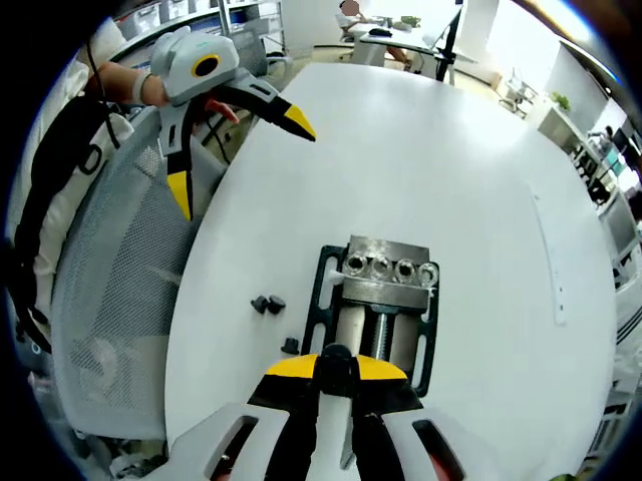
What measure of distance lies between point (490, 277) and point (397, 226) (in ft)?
0.480

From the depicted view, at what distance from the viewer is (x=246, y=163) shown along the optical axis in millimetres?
297

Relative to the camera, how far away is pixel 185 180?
0.509ft

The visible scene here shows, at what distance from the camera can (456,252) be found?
0.781 feet

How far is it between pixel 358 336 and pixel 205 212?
28.5cm

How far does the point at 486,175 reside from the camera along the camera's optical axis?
292 millimetres

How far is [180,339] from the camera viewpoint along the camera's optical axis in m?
0.200

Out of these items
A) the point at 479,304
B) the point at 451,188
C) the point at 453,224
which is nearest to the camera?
the point at 479,304

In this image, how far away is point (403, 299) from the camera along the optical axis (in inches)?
6.89

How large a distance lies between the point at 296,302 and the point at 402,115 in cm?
40.4

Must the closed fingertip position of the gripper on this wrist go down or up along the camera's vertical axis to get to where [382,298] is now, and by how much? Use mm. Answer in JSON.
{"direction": "up", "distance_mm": 25}

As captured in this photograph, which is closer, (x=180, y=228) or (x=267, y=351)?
(x=267, y=351)

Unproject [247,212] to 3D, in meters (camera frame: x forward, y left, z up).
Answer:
(0.261, 0.109, 0.055)

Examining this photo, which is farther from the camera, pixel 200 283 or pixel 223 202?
pixel 223 202

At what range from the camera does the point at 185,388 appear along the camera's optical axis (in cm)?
17.6

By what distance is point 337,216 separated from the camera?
257 mm

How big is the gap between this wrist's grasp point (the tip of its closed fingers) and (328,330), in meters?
0.080

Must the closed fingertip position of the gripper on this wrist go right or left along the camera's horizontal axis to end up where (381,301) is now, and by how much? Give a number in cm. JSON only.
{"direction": "right", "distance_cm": 3.9}

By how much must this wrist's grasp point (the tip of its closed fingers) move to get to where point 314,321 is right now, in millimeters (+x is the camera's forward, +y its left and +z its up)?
(82, 20, -5)

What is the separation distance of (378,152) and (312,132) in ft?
0.436

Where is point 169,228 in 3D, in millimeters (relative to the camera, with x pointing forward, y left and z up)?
(253, 244, 40)

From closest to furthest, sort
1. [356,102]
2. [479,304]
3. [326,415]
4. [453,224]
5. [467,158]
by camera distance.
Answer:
[326,415]
[479,304]
[453,224]
[467,158]
[356,102]

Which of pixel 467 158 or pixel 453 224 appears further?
pixel 467 158

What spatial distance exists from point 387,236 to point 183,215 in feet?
0.991

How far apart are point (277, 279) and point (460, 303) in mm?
215

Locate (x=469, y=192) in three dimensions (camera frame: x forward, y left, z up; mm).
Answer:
(275, -220, 99)

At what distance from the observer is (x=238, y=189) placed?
10.91 inches
